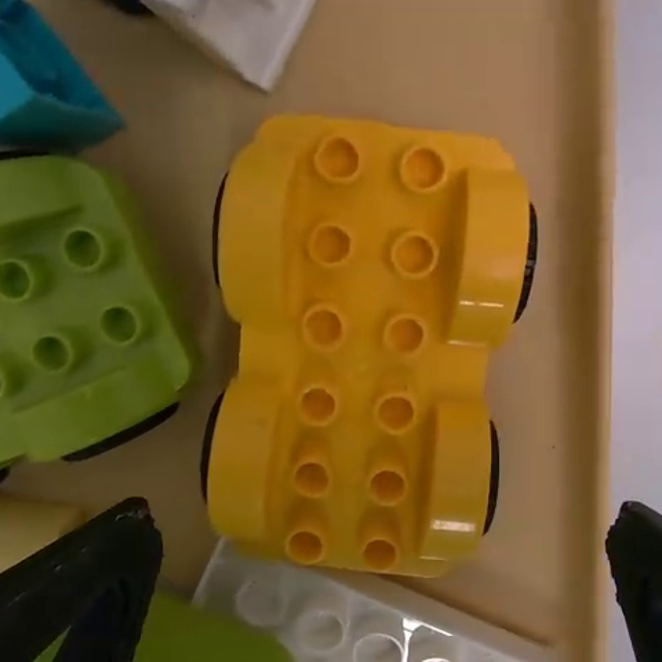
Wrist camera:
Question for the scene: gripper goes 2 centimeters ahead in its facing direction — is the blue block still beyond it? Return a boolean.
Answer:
true
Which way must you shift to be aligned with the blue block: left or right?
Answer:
left
